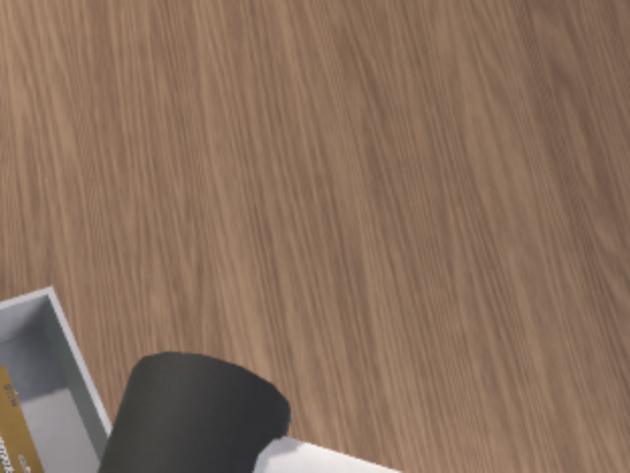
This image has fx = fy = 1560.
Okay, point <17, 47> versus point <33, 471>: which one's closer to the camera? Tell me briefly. Comparing how far point <17, 47> and point <33, 471> are from the camera, the nearer is point <33, 471>.
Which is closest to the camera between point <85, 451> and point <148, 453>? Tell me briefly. Comparing point <85, 451> and point <148, 453>, the smaller distance from the camera belongs to point <148, 453>.
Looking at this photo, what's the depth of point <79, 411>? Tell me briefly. Point <79, 411> lies at roughly 142 cm from the camera.
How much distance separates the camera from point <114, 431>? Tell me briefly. The estimated depth of point <114, 431> from the camera is 90 cm.
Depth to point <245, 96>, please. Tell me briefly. In camera coordinates, point <245, 96> has a depth of 164 cm.
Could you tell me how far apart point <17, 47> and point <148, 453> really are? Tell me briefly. A straight line from point <17, 47> to point <148, 453> would be 84 cm long.
